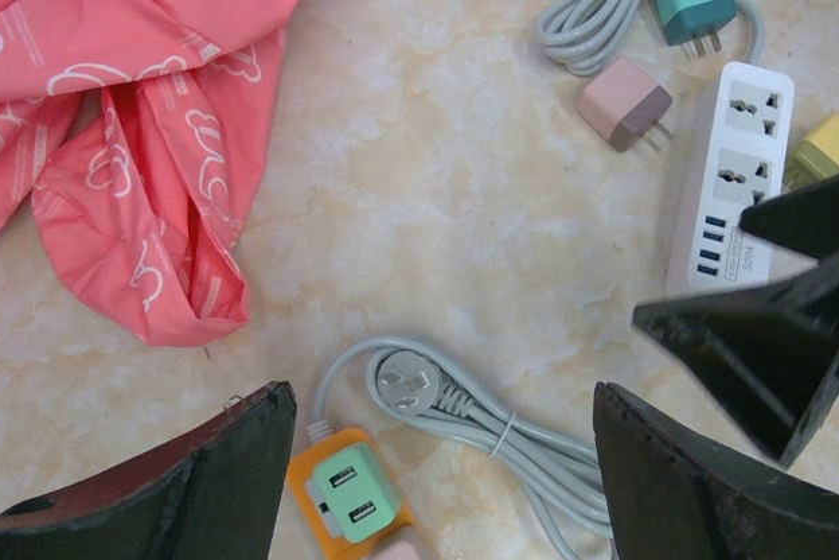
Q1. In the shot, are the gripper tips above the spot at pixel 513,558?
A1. yes

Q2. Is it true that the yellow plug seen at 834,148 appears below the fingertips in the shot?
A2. no

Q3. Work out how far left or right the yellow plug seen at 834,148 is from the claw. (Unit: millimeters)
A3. 247 mm to the right

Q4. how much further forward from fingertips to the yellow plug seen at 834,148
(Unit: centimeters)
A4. 23.7 cm

